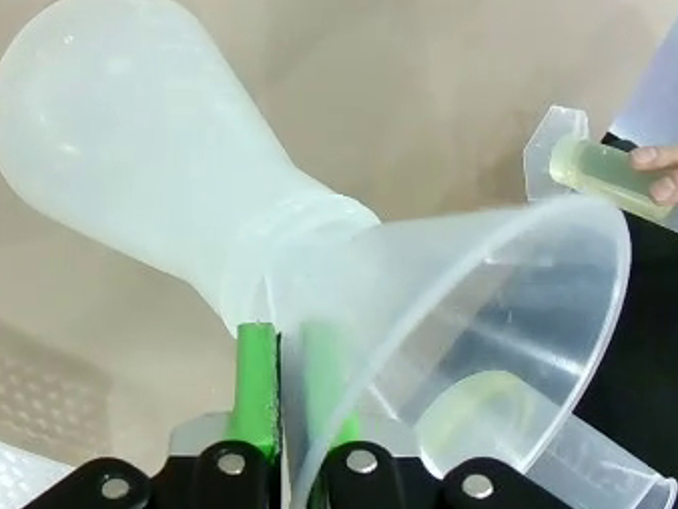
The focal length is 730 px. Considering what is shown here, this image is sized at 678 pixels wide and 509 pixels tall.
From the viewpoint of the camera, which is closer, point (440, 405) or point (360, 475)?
point (360, 475)

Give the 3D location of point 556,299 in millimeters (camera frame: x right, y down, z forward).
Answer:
(49, 11, 159)

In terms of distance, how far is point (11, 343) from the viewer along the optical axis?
1.069 ft

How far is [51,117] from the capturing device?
0.26 m

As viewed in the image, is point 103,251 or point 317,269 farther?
point 103,251

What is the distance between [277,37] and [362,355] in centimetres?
25.5

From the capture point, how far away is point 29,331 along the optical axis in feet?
1.08

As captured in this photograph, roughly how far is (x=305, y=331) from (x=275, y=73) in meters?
0.24

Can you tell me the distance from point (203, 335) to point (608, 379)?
330 millimetres

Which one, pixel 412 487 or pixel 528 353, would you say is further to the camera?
pixel 528 353

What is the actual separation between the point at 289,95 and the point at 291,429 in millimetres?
258

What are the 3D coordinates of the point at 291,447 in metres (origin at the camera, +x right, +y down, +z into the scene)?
(-0.008, 0.033, 0.121)

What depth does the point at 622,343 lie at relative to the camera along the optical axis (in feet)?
1.82

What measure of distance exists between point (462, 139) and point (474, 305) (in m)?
0.30

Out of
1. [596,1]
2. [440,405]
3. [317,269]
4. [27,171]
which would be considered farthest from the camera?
[596,1]

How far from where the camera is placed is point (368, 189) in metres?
0.42

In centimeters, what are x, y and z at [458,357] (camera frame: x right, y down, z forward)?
(2.8, 2.4, 16.9)

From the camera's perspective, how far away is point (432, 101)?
0.42 m

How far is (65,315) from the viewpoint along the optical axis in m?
0.34

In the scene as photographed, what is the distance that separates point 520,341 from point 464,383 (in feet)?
0.05

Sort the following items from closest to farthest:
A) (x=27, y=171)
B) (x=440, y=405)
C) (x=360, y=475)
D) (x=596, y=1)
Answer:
1. (x=360, y=475)
2. (x=440, y=405)
3. (x=27, y=171)
4. (x=596, y=1)

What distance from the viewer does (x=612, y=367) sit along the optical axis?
21.58 inches

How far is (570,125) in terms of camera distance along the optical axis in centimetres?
47.6
